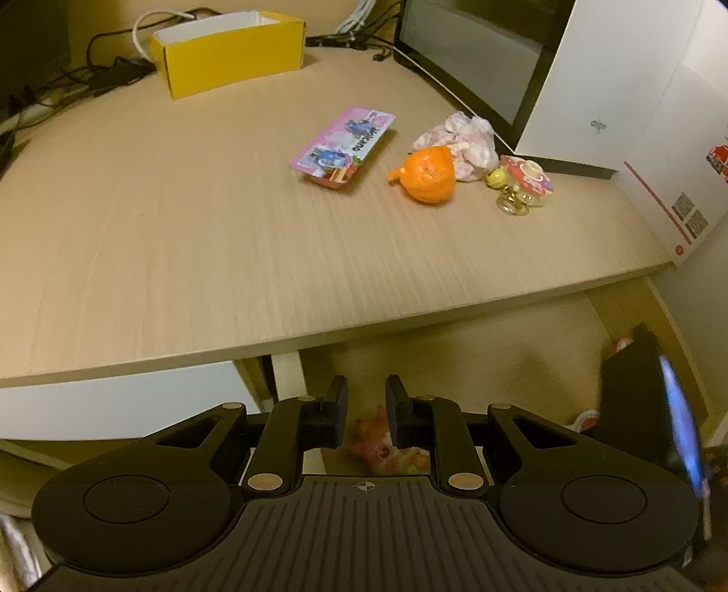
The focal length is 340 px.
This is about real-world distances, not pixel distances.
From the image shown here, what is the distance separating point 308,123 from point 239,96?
4.58 inches

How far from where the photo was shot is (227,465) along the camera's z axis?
0.232ft

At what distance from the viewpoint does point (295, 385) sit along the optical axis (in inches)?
7.47

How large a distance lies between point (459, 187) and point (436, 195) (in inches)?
1.89

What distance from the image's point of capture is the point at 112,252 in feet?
0.61

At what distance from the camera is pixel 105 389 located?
168 mm

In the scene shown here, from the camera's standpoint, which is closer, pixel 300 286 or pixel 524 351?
pixel 300 286

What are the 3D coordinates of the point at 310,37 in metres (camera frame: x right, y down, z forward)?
(-0.094, -0.461, 0.460)

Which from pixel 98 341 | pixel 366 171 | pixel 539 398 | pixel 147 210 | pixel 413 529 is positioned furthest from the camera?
pixel 539 398

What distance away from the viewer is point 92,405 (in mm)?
180

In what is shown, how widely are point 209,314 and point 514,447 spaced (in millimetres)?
163

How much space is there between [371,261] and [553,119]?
0.756ft

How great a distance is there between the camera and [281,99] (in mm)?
329

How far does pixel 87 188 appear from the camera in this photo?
220 millimetres

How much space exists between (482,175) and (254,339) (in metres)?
0.23

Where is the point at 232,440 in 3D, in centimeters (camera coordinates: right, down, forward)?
(-3.3, 3.5, 7.7)

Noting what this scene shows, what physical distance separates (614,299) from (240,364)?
423 millimetres

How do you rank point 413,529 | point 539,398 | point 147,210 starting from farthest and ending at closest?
point 539,398
point 147,210
point 413,529

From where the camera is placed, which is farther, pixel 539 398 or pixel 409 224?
pixel 539 398

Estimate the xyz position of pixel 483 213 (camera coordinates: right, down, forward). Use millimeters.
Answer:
(95, -70, 254)

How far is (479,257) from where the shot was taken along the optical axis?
0.22m

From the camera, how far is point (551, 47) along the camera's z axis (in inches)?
7.54

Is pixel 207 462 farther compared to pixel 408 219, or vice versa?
pixel 408 219
